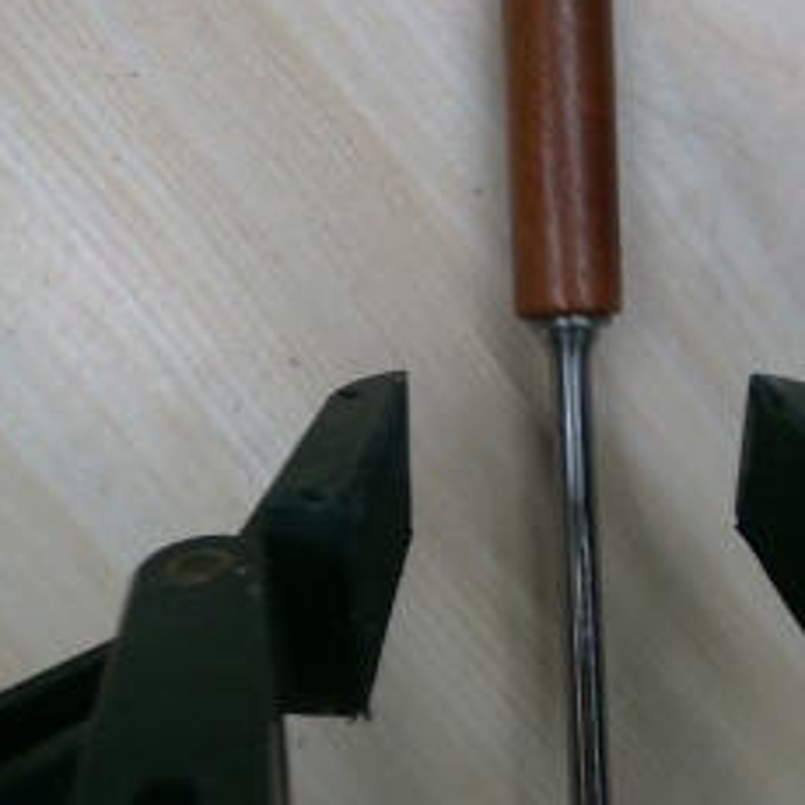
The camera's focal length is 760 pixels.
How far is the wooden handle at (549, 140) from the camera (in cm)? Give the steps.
Physical size: about 1.6 cm
Edge pixels: (508, 142), (613, 138)
Size in the image = sqrt((613 - 508)^2 + (142 - 138)^2) = 105 px
Depth = focal length * physical size / size in the image = 760 * 1.6 / 105 = 11.6 cm
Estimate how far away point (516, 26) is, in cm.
11.9
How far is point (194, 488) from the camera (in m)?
0.131
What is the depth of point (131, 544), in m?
0.130
